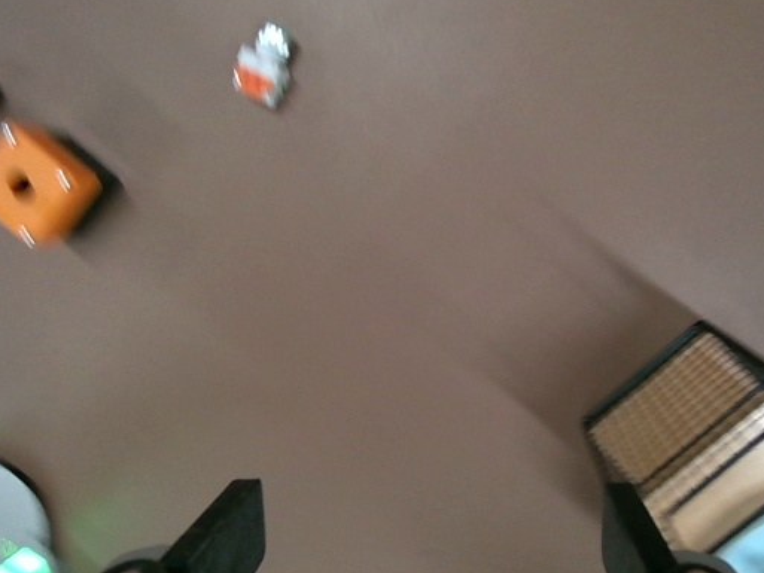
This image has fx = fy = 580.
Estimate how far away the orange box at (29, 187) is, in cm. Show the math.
Actual size ≈ 8.8 cm
Edge pixels: (0, 224), (63, 145)
Size in pixels = √((63 - 0)² + (224 - 145)²) = 101 px
Depth = focal length · actual size / size in pixels = 580 · 8.8 / 101 = 50.5 cm
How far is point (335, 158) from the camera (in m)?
0.545
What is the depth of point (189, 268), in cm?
57.3
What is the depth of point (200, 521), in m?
0.126
